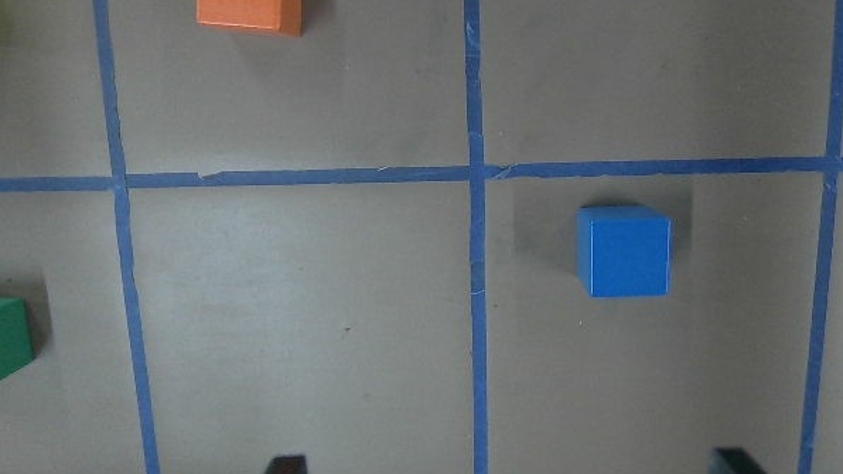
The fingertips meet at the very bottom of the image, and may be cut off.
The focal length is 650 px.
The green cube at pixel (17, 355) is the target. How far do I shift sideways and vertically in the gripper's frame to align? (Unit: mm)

321 mm to the left and 58 mm down

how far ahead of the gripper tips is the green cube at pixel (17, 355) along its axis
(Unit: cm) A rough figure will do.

About 30 cm

